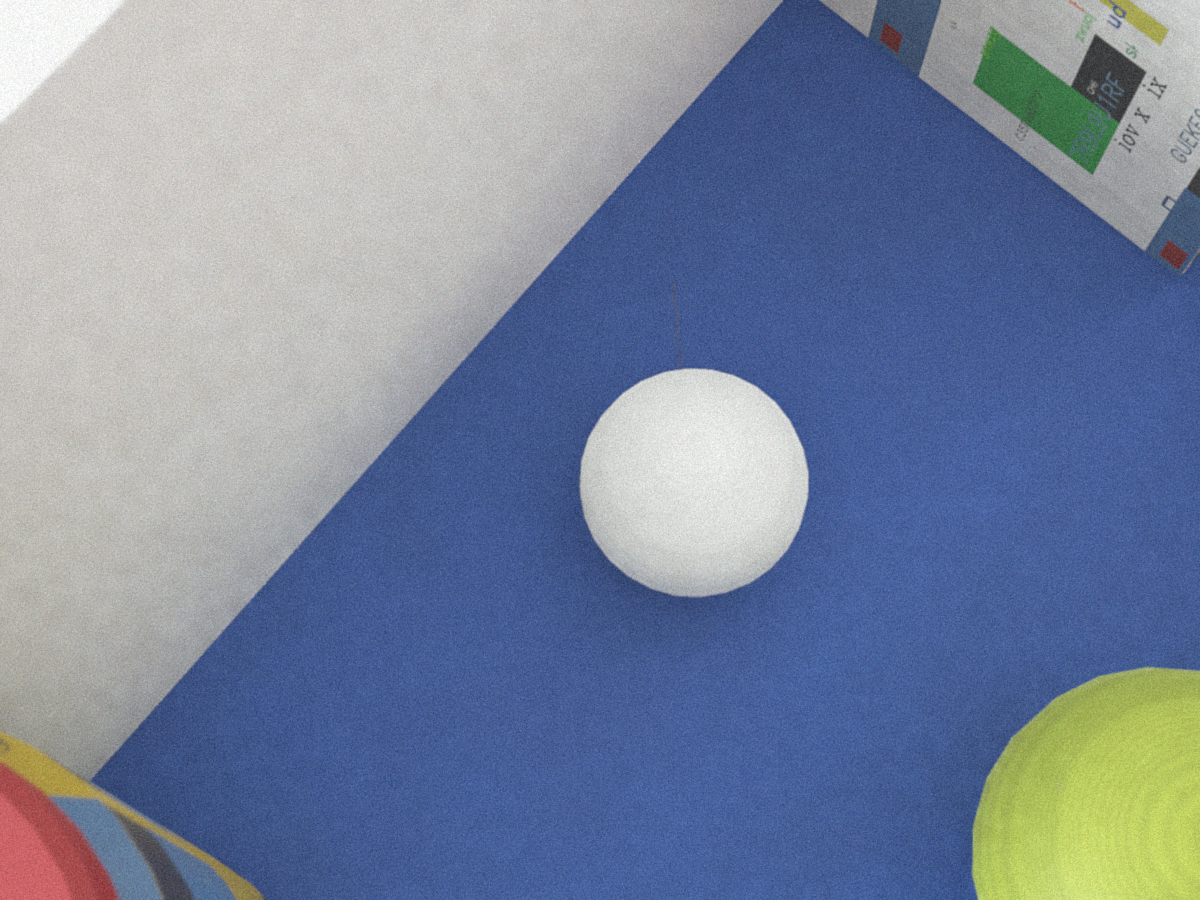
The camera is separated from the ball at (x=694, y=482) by 31.7 centimetres.
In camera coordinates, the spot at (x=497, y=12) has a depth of 27.6 centimetres.
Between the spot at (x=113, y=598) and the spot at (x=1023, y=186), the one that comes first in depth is the spot at (x=113, y=598).
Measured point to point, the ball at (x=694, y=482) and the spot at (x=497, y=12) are 8.5 centimetres apart.
